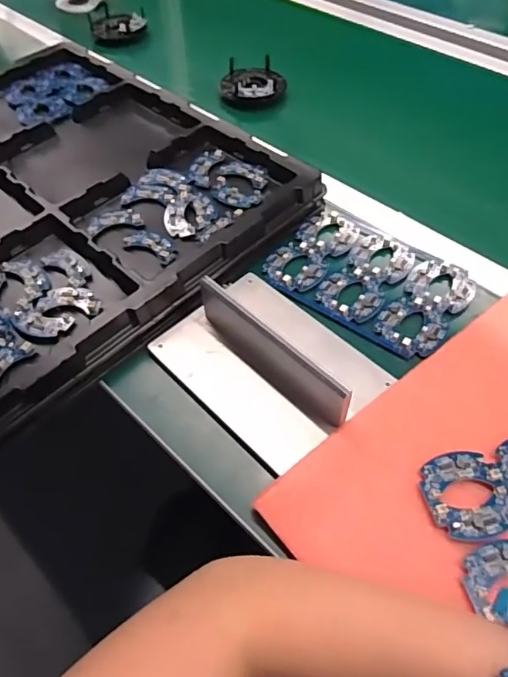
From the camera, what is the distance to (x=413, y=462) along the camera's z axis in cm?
40.1

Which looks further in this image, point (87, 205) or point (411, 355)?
point (87, 205)

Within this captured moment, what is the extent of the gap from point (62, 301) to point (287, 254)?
0.794 feet

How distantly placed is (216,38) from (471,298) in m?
1.165

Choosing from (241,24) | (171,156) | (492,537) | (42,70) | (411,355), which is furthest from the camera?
(241,24)

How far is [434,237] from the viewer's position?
0.578 m

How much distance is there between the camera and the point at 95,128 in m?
0.694

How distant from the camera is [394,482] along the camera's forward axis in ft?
1.281

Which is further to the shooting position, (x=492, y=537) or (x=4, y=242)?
(x=4, y=242)

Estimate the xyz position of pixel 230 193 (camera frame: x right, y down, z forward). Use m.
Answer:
(-0.028, -0.171, 0.592)

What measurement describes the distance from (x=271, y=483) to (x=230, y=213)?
30.9 cm

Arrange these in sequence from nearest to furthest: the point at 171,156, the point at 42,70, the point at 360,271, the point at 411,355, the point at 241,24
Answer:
the point at 411,355 → the point at 360,271 → the point at 171,156 → the point at 42,70 → the point at 241,24

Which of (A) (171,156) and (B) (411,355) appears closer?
(B) (411,355)

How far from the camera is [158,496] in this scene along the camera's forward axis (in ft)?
2.133

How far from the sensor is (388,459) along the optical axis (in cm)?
40.0

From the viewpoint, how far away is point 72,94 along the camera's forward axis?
2.418 feet

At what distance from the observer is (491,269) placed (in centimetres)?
54.0

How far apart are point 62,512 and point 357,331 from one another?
17.22 inches

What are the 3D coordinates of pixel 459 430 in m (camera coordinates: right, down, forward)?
(0.171, 0.077, 0.418)

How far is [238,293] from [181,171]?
209mm

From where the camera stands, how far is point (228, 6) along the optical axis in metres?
1.307

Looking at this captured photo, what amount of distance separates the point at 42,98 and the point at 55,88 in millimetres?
29

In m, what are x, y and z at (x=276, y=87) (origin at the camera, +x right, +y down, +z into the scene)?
(0.034, -0.376, 0.753)
